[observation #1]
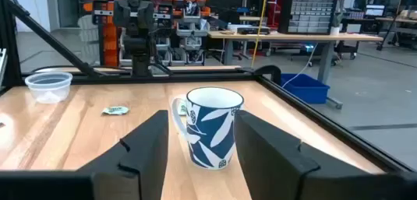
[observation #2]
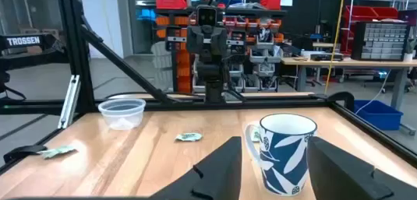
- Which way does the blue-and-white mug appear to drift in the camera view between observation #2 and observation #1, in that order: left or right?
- left
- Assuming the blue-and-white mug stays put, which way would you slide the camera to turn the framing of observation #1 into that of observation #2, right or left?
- left
